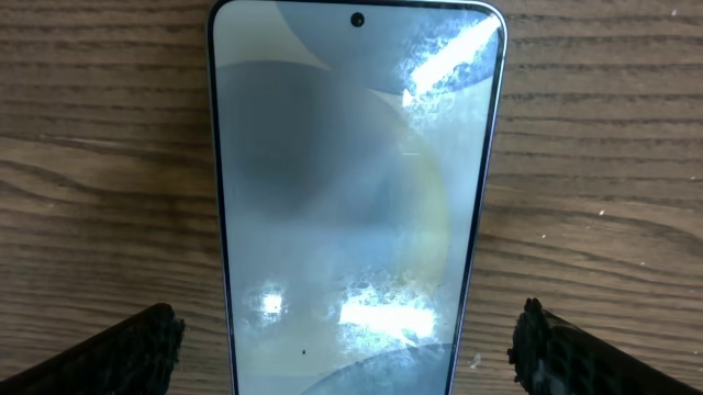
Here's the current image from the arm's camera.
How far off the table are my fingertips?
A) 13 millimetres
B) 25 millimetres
B) 25 millimetres
